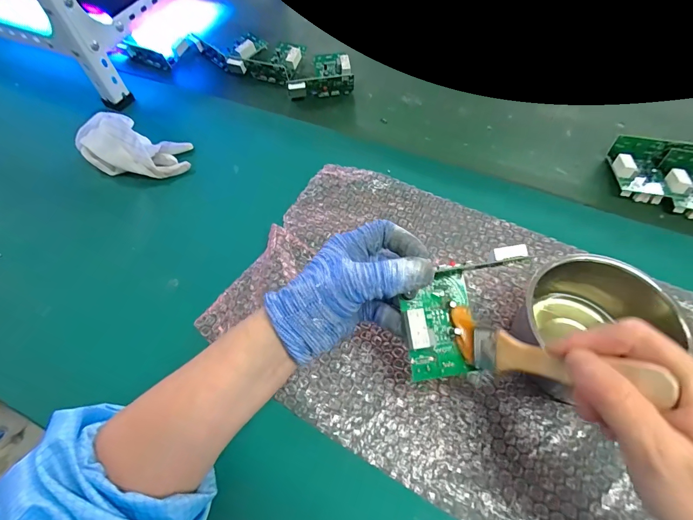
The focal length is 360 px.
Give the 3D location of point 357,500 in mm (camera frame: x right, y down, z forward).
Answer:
(9, 192, 287)

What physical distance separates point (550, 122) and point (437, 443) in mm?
469

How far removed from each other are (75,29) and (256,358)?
20.58 inches

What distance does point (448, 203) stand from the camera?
1.450 ft

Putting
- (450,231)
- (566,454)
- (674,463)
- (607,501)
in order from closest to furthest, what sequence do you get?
(674,463), (607,501), (566,454), (450,231)

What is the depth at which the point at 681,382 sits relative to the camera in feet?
0.552

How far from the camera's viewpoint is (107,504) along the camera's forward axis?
0.715ft

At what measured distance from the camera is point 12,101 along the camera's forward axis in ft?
1.943

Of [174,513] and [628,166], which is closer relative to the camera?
[174,513]

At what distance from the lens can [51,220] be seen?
1.427ft

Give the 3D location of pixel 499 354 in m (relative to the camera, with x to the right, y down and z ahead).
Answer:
(0.106, 0.066, 0.250)

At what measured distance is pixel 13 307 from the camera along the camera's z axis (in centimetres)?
42.5

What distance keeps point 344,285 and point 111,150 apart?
40.4cm

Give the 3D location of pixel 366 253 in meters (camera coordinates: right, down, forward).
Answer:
(0.016, -0.005, 0.283)

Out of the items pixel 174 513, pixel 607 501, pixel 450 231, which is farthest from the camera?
pixel 450 231

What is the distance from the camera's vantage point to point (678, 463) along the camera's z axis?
159 millimetres

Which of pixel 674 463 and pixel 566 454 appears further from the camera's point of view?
pixel 566 454

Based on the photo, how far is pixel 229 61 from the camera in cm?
58.2

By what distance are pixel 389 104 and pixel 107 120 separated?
1.290 feet

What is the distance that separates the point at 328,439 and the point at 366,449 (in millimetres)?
33

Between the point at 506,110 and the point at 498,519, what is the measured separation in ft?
1.652

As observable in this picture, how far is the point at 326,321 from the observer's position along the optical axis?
251 mm

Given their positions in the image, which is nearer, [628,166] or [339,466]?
[339,466]
